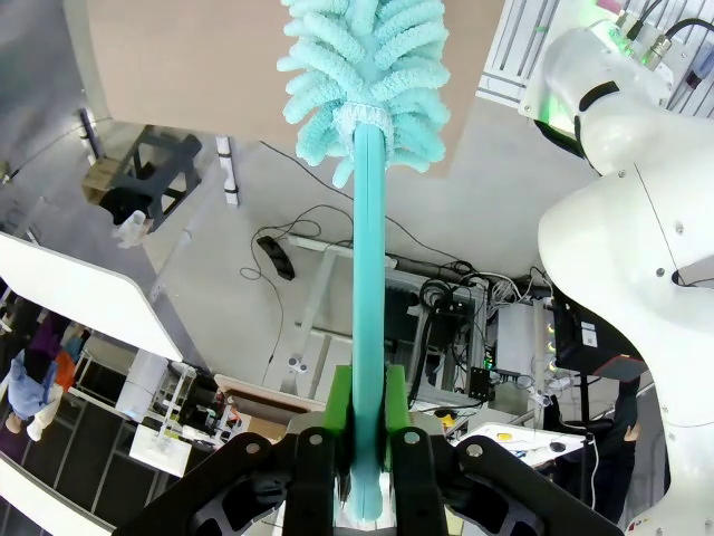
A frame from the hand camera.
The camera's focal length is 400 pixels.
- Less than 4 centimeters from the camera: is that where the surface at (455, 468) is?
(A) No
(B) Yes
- (A) No
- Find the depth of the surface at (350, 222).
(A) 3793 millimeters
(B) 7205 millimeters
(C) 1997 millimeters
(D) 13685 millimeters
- (C) 1997 millimeters
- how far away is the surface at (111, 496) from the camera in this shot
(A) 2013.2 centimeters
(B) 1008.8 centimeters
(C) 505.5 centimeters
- (C) 505.5 centimeters
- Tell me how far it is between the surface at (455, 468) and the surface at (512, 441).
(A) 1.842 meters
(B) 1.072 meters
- (A) 1.842 meters
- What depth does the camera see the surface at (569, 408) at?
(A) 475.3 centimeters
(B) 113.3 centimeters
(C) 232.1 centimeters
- (C) 232.1 centimeters
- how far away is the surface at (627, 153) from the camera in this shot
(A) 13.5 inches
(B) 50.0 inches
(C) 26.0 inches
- (A) 13.5 inches
